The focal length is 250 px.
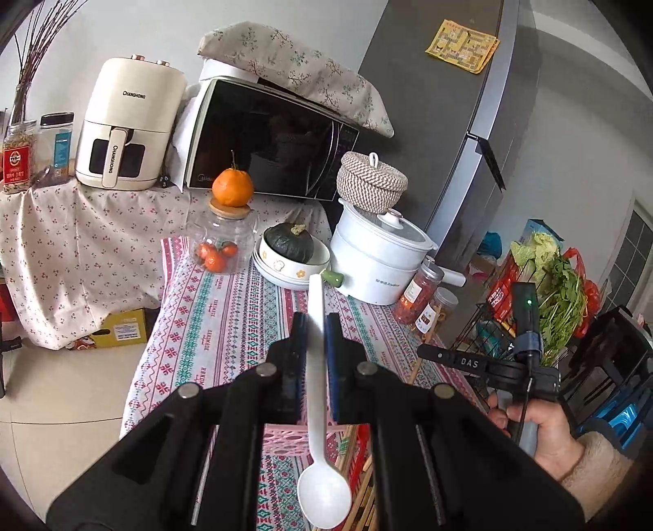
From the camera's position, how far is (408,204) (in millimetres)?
770

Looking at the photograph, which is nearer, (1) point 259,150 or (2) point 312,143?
(1) point 259,150

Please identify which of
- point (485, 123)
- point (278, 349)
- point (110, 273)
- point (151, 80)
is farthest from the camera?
point (485, 123)

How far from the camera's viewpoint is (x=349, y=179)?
0.539 meters

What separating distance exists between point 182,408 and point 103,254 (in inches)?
23.51

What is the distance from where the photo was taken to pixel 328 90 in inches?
20.41

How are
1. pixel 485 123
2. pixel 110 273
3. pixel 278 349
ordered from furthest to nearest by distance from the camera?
pixel 485 123, pixel 110 273, pixel 278 349

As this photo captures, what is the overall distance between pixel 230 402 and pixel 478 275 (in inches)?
115.15

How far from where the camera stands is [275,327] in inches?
16.07

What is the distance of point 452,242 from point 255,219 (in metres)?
0.656

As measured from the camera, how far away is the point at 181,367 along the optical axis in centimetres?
27.0

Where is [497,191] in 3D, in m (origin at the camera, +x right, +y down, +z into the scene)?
(0.880, -0.315, 0.951)

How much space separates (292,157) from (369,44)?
29.34 inches

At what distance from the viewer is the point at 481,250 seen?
2280 mm

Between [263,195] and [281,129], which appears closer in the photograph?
[281,129]

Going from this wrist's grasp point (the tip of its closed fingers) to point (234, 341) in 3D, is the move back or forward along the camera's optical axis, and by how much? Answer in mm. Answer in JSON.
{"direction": "forward", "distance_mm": 217}

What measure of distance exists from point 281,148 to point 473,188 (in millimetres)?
579

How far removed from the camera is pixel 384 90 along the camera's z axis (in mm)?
770

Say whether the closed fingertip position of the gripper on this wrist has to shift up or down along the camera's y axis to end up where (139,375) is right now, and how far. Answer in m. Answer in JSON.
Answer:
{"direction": "down", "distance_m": 0.114}

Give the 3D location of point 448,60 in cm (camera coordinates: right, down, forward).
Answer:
(44.9, -66.2, 56.0)

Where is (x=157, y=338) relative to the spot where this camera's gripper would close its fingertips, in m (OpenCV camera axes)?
(-0.222, 0.079, 0.161)

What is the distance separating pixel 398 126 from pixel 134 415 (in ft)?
3.232

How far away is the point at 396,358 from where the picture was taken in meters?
0.438

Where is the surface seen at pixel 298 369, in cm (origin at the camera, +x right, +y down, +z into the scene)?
(-0.6, 3.9, 8.0)

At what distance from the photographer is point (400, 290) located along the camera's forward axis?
0.550 metres

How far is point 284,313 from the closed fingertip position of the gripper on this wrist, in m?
0.325

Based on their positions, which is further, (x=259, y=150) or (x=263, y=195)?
(x=263, y=195)
